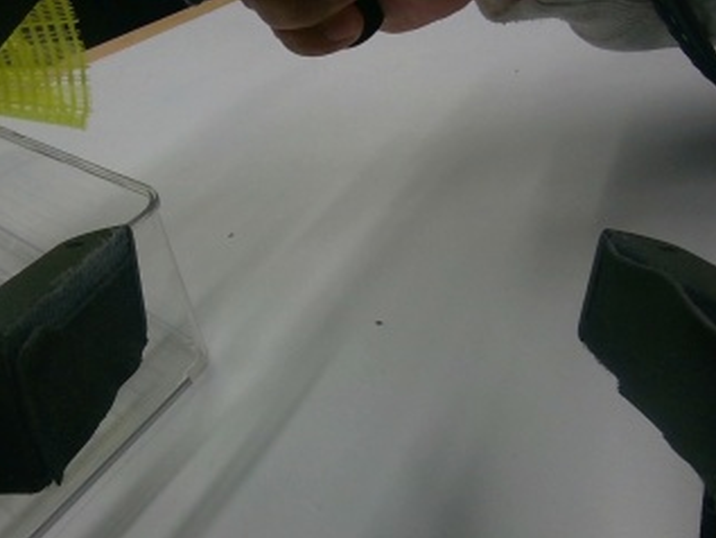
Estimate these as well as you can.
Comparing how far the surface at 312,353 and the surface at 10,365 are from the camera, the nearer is the surface at 10,365.
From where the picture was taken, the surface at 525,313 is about 208 mm away.
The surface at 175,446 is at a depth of 167 mm.
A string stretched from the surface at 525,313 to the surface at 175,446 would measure 146 mm.
